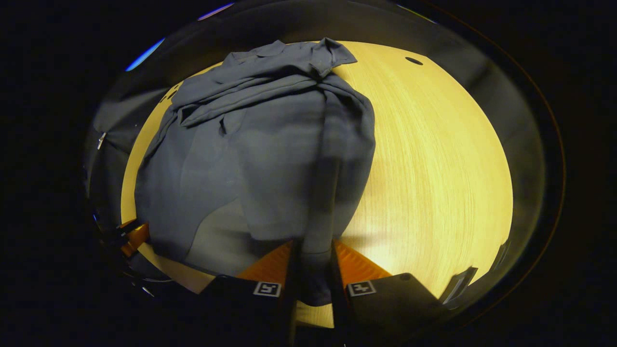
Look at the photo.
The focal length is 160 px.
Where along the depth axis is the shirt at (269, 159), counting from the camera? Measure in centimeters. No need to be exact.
16
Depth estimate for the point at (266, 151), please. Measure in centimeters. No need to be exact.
16
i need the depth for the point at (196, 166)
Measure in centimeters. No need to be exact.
17
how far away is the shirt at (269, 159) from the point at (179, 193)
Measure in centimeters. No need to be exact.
15
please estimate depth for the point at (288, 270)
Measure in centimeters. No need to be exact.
9
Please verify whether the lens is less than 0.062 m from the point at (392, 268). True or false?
False
